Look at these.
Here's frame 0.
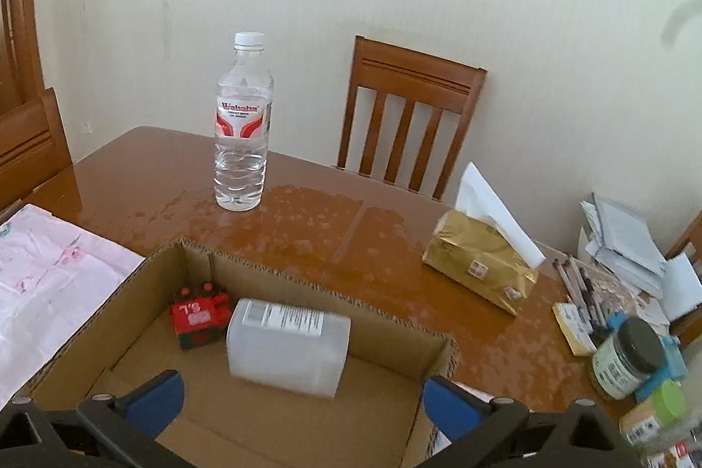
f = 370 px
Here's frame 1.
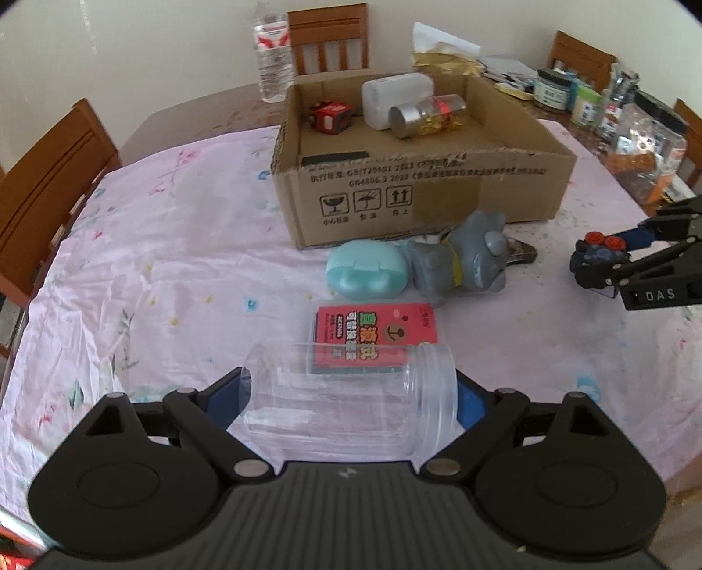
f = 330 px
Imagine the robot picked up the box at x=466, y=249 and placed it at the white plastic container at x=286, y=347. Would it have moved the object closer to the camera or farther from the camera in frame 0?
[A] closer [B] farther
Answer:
[A] closer
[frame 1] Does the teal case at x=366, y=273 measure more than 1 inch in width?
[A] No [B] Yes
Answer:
[B] Yes
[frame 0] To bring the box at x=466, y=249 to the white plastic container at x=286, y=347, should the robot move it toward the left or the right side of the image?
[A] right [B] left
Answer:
[B] left
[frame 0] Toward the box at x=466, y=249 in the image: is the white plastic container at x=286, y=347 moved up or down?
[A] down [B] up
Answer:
[B] up
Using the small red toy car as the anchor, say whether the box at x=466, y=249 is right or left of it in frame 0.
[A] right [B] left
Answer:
[A] right
